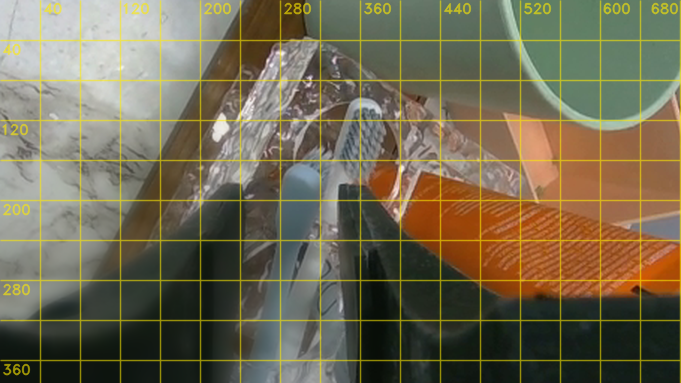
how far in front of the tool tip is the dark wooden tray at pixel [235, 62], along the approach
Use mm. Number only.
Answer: 91
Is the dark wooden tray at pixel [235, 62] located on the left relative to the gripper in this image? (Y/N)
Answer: Y
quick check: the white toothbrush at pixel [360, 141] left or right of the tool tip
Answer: right
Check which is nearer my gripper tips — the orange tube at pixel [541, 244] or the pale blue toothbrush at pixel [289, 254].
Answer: pale blue toothbrush
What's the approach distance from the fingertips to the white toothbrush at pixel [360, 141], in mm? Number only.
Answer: 20
